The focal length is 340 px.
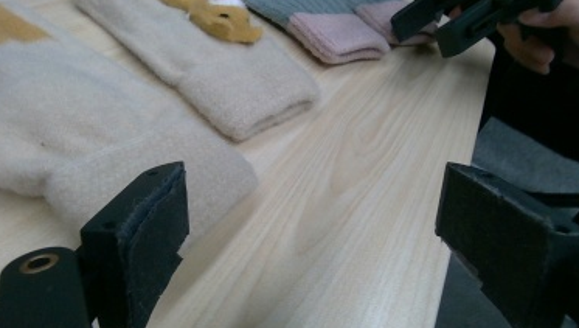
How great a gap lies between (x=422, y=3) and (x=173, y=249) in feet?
0.969

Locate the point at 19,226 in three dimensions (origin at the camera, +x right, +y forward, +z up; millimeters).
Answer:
(-103, 126, -24)

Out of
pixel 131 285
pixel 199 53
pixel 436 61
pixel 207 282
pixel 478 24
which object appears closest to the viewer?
pixel 131 285

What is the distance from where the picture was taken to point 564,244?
6.5 cm

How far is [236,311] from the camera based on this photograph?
130 mm

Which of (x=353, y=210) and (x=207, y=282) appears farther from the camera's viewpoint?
(x=353, y=210)

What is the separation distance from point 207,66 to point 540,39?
0.882 ft

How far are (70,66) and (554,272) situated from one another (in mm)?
207

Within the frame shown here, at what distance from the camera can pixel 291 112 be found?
0.212 meters

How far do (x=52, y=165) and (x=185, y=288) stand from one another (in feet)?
0.226

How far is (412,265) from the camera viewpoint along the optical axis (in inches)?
6.57

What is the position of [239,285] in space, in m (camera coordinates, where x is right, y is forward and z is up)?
(-0.020, 0.137, -0.049)

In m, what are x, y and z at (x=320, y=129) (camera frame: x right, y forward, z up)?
(0.019, 0.211, 0.021)

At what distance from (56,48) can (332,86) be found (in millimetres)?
172

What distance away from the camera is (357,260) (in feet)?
0.525

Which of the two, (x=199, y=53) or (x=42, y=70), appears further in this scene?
(x=199, y=53)

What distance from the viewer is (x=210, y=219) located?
0.458 feet

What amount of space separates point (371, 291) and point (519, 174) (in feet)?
4.828

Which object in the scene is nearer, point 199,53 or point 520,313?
point 520,313

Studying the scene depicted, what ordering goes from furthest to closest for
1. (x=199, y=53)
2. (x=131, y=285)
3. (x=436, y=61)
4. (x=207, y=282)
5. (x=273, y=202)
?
(x=436, y=61), (x=199, y=53), (x=273, y=202), (x=207, y=282), (x=131, y=285)

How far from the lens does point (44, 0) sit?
21.5 centimetres

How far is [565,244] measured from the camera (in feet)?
0.213

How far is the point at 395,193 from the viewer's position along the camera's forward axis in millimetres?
194
